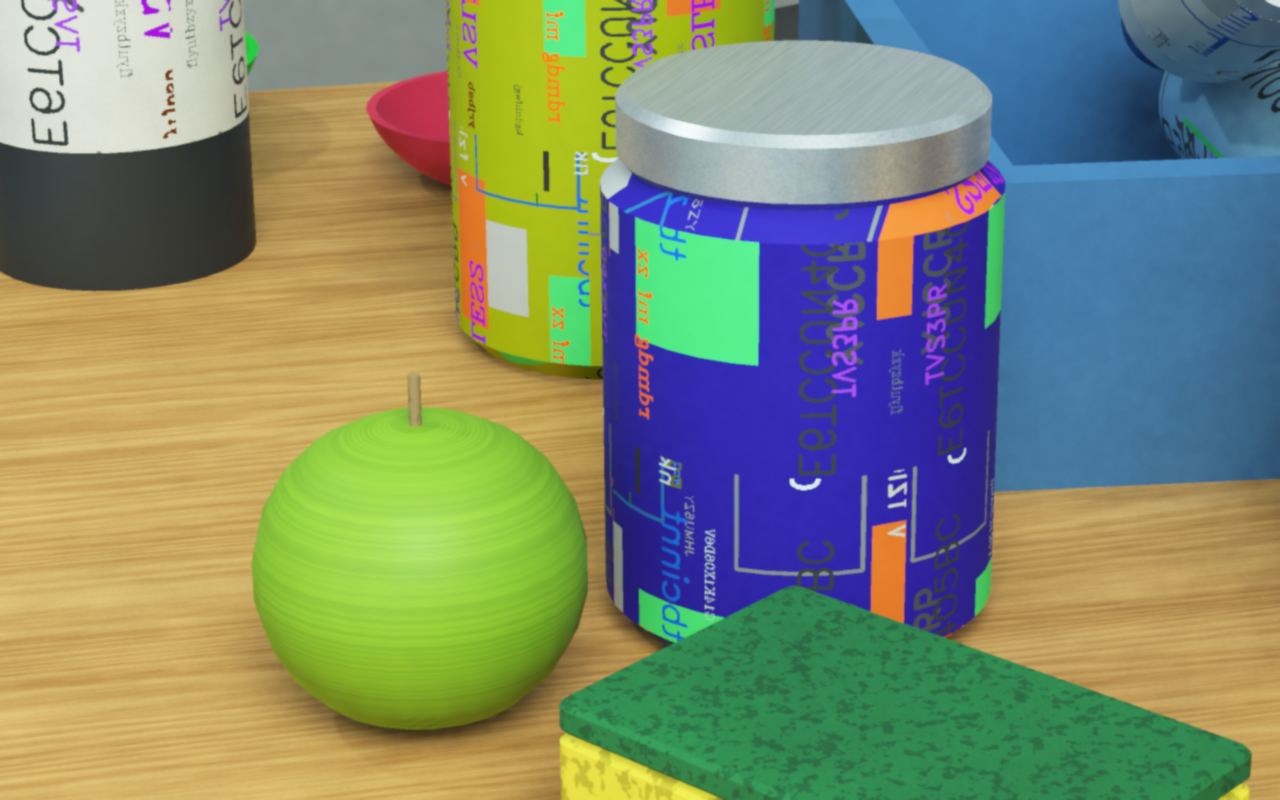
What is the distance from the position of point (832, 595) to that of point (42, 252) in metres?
0.325

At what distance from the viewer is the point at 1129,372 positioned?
69.8 centimetres

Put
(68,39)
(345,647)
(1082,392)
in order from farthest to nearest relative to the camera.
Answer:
(68,39) > (1082,392) > (345,647)

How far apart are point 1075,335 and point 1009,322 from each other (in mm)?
16

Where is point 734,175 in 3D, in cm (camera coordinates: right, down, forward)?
(1.8, -4.3, 57.9)

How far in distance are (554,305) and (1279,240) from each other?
0.603 feet

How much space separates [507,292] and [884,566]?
19.5cm

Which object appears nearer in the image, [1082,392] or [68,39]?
[1082,392]

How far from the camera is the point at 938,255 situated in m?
0.587

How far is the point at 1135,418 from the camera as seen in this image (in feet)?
2.305

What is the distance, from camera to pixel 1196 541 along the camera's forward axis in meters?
0.678

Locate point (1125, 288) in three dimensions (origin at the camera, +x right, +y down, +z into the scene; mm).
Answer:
(111, -25, 691)

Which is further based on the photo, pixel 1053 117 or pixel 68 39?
pixel 1053 117

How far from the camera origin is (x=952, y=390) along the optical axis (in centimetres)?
60.1

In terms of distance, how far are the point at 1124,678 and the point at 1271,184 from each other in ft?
0.439

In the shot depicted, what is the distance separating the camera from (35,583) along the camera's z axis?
66.3 cm

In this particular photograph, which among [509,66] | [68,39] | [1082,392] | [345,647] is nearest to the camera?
[345,647]

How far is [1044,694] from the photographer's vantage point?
1.766ft

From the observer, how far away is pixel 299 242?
0.883m

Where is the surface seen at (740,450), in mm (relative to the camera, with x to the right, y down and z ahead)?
(20, 10, 595)

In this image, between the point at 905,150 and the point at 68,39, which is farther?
the point at 68,39

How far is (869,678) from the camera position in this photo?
0.545m

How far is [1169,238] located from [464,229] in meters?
0.190
